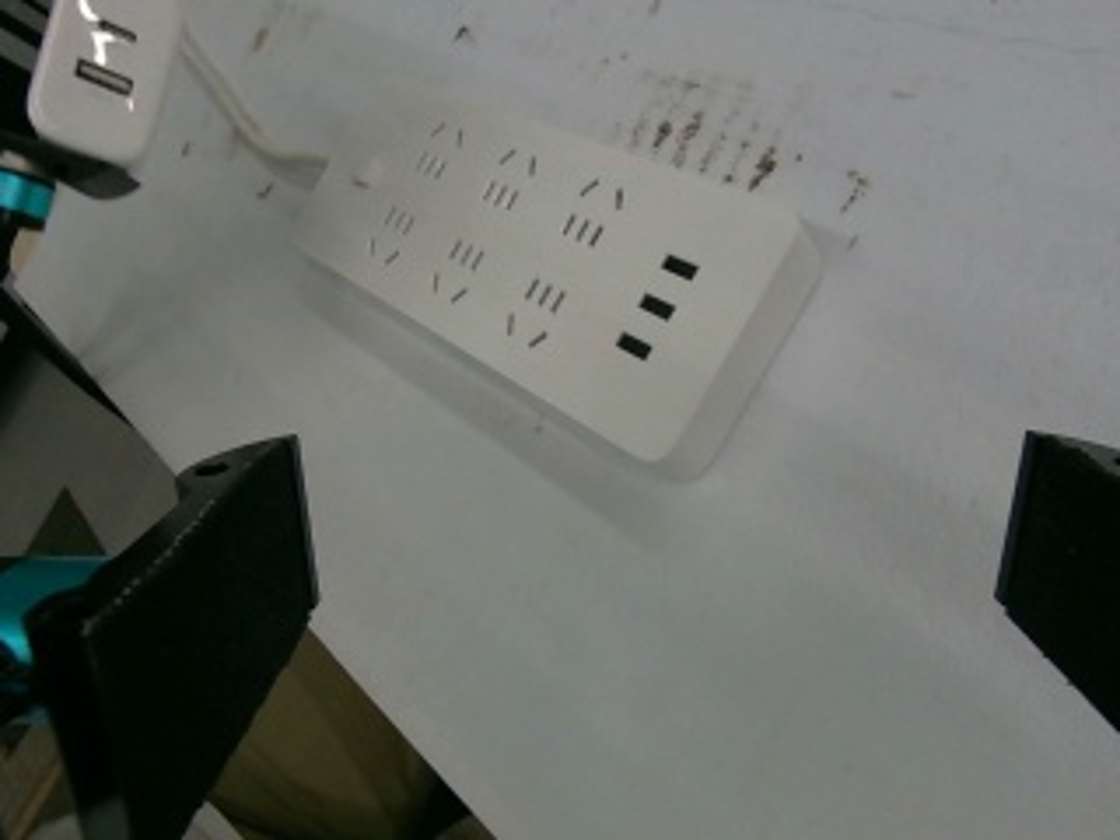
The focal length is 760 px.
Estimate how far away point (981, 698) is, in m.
0.191
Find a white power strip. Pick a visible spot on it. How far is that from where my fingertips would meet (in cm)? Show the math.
Where the fingertips would meet: pixel (633, 463), depth ≈ 11.2 cm
White power strip: pixel (617, 278), depth ≈ 24.4 cm
Forward = object depth − fingertip depth = 24.4 − 11.2 = 13.2 cm
Right of the fingertips ≈ 0.5 cm
Down from the fingertips ≈ -5.1 cm
Straight-line distance = √(forward² + right² + down²) = √(13.2² + 0.5² + (-5.1)²) = 14.2 cm
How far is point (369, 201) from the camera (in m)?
0.314
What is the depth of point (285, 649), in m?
0.092
